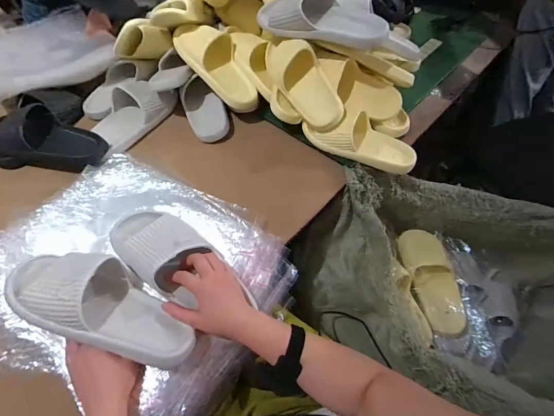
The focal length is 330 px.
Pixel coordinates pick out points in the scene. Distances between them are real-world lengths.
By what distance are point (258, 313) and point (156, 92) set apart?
0.597 m

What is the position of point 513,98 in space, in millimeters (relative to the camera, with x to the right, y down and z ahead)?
(912, -425, 1290)

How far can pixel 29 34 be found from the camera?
1036mm

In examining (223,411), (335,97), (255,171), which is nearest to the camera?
(223,411)

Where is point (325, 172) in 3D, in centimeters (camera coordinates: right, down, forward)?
(10.6, -7.7, 72.8)

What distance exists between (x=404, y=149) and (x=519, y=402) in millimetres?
496

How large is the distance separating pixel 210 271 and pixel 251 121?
1.422ft

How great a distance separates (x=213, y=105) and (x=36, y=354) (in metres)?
0.613

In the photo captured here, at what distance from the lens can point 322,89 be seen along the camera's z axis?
27.97 inches

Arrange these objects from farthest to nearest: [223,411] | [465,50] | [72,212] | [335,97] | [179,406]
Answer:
[465,50] > [335,97] > [72,212] > [223,411] > [179,406]

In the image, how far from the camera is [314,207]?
0.732m

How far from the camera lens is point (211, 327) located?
497 millimetres

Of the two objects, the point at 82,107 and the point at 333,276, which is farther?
the point at 82,107

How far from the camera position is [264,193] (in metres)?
0.776

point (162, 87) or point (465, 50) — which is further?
point (465, 50)

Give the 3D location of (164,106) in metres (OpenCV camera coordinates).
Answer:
(-0.282, -0.254, 0.838)

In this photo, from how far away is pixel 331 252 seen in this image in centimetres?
75.6

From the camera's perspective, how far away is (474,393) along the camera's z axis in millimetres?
566

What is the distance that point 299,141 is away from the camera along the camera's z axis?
2.535ft

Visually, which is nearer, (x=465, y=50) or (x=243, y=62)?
(x=243, y=62)

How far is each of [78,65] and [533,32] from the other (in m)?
1.437

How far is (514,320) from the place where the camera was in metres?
0.798

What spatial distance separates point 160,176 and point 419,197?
595mm
